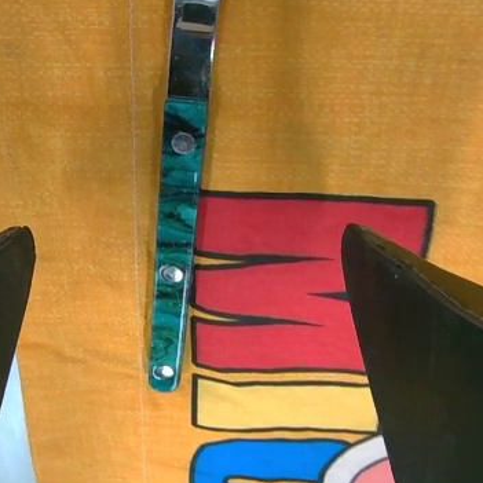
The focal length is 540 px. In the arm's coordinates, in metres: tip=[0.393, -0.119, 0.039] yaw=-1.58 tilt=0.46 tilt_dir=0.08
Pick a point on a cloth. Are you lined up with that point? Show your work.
Cloth: at (414, 70)
Spot straight below the gripper: (187, 218)
Gap right in the image ≈ 0.062 m
Gap up in the image ≈ 0.045 m
Image right, in the arm's axes = (cos(yaw), sin(yaw)) = (cos(-1.58), sin(-1.58)) = (-0.009, -1.000)
Image up, in the arm's axes = (-sin(yaw), cos(yaw)) = (1.000, -0.009)
Move = gap right · image right + gap up · image up = 0.062 · (-0.009, -1.000) + 0.045 · (1.000, -0.009) = (0.044, -0.062) m
New position = tip + move = (0.393, -0.119) + (0.044, -0.062) = (0.437, -0.181) m
Distance to move = √(0.044² + (-0.062)²) = 0.076 m
Lined up (within 0.02 m)? 0.076 ≥ 0.02, so no
